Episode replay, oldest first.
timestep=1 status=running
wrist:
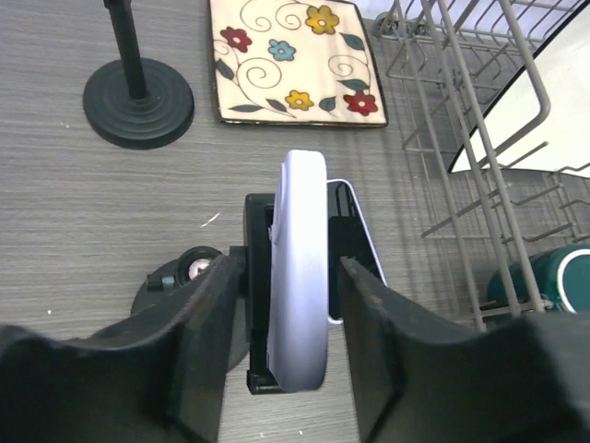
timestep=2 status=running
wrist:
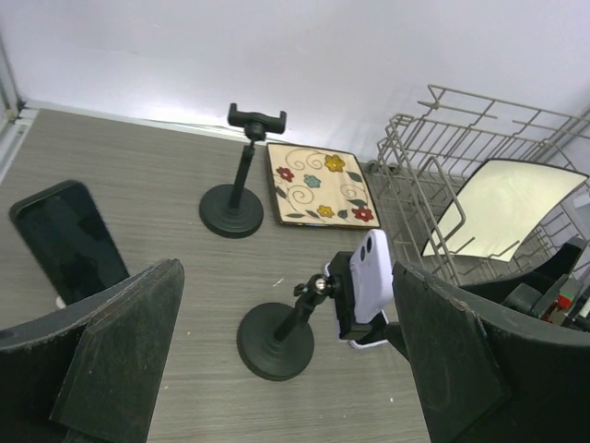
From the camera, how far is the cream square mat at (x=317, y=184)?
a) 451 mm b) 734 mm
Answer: b)
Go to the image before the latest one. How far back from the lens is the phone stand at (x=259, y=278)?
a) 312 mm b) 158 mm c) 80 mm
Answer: b)
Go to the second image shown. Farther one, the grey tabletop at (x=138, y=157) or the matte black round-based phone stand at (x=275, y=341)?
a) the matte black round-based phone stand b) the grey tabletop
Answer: b)
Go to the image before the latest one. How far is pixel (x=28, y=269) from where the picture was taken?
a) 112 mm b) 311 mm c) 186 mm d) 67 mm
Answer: b)
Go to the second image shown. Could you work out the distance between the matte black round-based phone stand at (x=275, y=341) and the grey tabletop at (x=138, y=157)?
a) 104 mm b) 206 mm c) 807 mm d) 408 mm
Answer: d)
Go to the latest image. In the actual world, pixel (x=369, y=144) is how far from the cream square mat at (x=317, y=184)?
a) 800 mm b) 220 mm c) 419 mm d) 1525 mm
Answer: b)
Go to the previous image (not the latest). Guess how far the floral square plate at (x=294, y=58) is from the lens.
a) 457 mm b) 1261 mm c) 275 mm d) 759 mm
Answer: a)
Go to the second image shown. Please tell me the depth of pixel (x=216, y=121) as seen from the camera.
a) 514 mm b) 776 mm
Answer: b)
